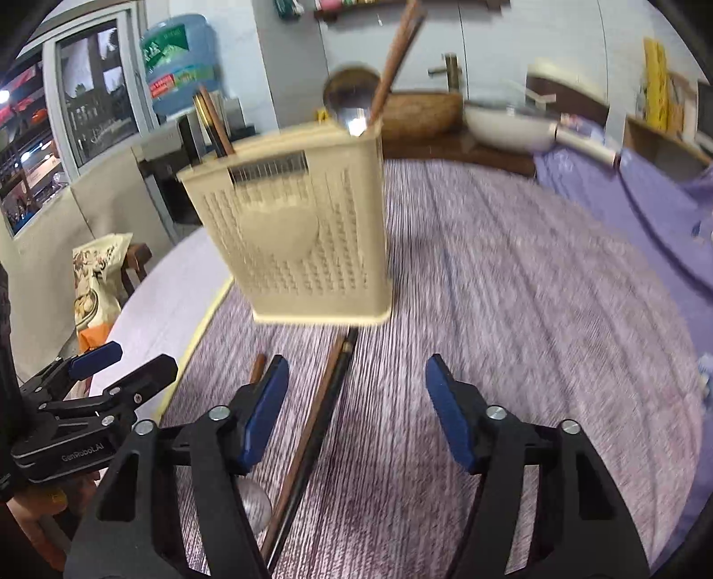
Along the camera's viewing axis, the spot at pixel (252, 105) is 77.4 centimetres out.
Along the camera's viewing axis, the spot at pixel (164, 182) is 81.8 centimetres out.
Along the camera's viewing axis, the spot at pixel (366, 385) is 19.1 centimetres out.
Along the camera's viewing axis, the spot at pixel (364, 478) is 14.0 centimetres out.
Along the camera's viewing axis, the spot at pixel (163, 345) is 24.6 centimetres out.
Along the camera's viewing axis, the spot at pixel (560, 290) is 22.1 centimetres out.
